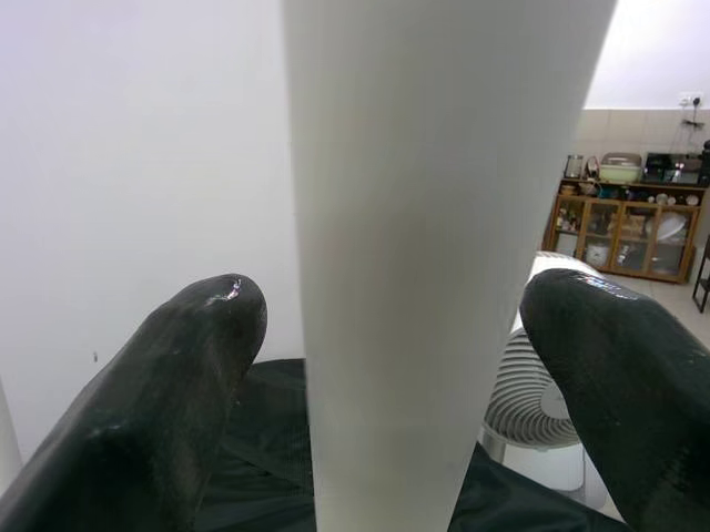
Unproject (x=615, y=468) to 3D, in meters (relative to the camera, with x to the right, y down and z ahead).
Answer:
(0.042, 0.034, 0.073)

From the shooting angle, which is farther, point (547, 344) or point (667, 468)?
point (547, 344)

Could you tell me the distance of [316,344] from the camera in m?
0.080

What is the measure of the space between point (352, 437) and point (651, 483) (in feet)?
0.163

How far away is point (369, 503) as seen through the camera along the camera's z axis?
0.327ft

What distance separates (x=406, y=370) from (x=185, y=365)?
0.113ft

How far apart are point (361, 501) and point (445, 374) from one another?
0.045 metres

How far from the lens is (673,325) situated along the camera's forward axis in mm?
68

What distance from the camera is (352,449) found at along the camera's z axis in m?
0.090

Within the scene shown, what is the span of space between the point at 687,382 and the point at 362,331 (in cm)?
4.6

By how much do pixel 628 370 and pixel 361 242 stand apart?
0.045 metres

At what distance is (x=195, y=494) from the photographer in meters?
0.067

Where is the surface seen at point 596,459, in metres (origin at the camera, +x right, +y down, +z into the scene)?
(0.043, 0.035, 0.079)

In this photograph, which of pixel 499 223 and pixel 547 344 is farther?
pixel 547 344

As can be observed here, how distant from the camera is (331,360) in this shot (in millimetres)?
78

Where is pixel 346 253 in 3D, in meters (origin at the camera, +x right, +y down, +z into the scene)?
(-0.001, -0.002, 0.065)

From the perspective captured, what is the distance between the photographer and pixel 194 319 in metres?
0.074

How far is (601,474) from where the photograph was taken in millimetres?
77

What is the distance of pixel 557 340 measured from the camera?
8.4 cm

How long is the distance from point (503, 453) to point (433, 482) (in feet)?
2.080
